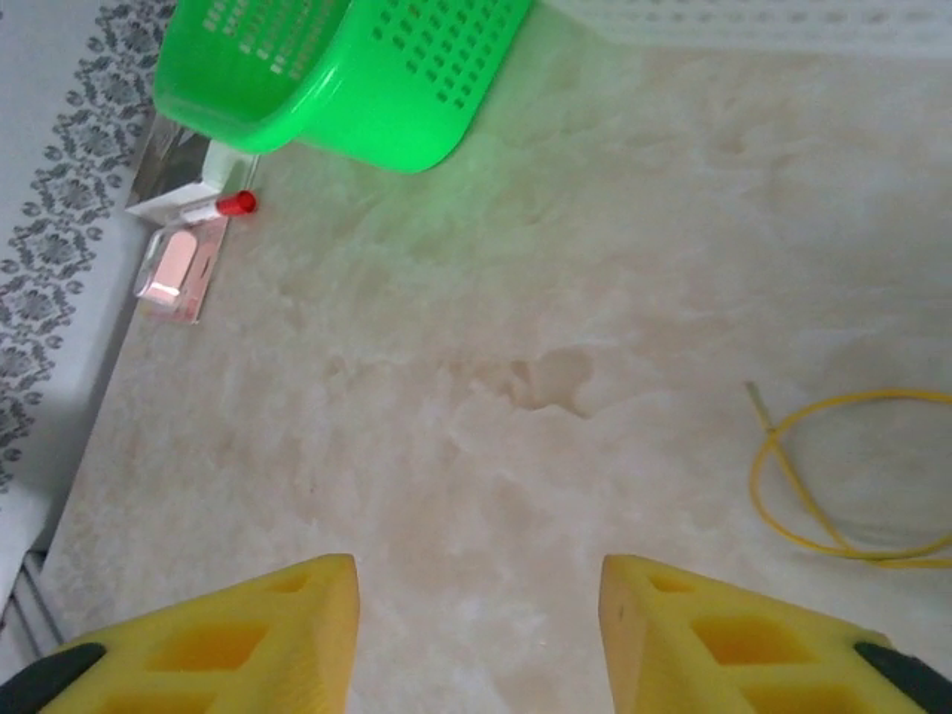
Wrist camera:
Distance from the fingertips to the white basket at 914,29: 18.6 cm.
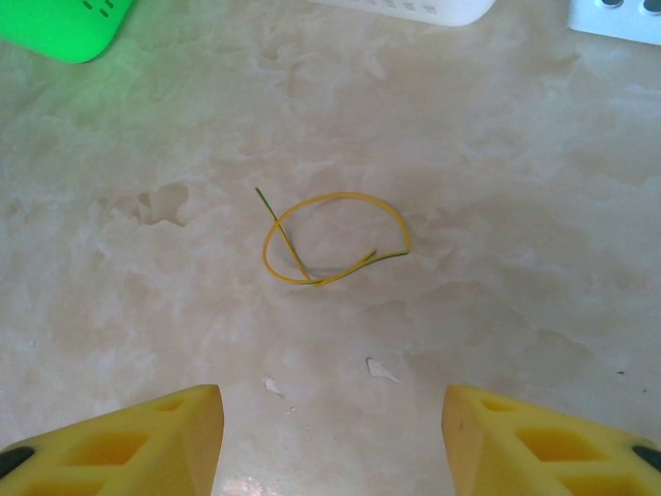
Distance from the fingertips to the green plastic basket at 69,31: 30.8 cm.
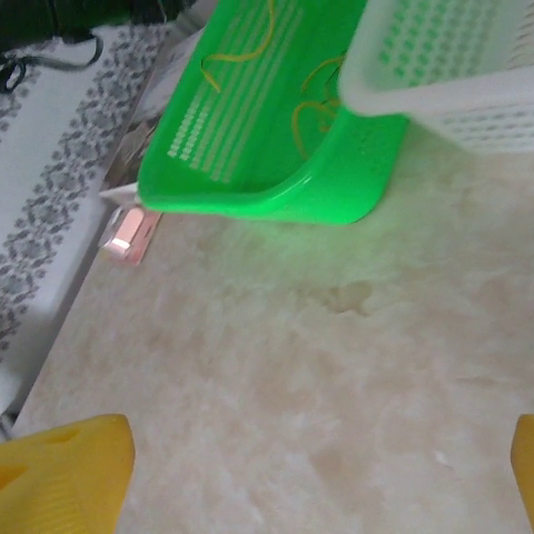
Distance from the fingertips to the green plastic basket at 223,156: 41.8 cm.
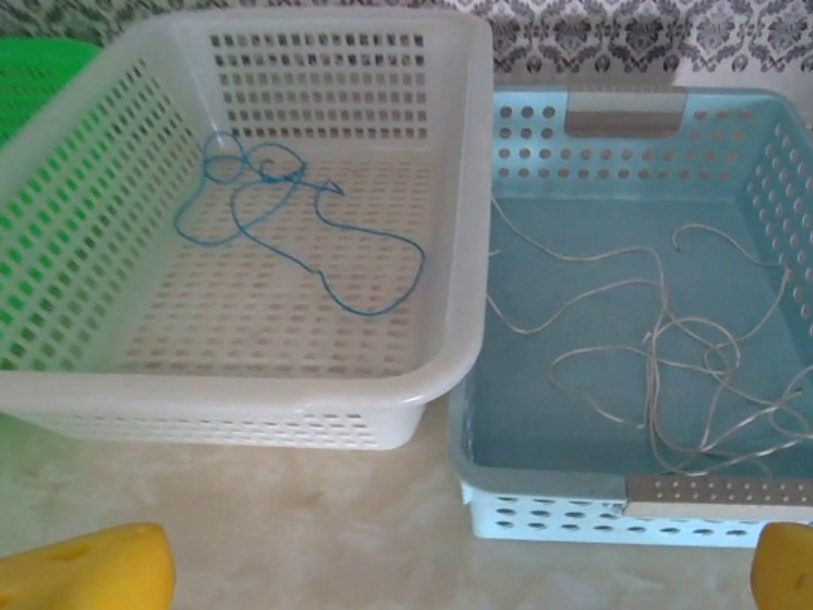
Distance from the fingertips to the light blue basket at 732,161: 39.0 cm.
